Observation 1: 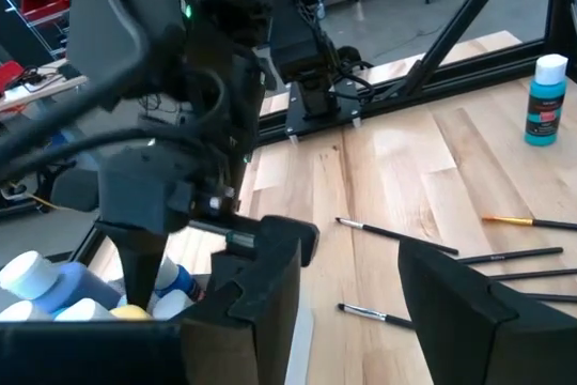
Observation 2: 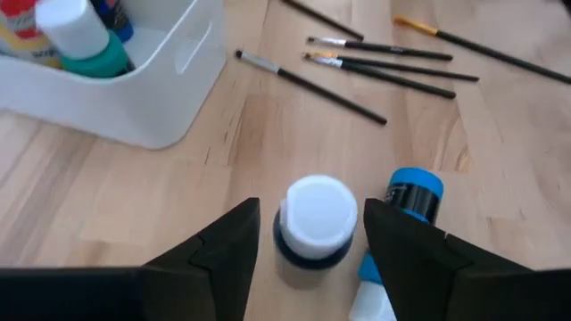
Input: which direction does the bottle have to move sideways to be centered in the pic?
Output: Right
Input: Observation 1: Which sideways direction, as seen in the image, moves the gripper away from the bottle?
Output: Left
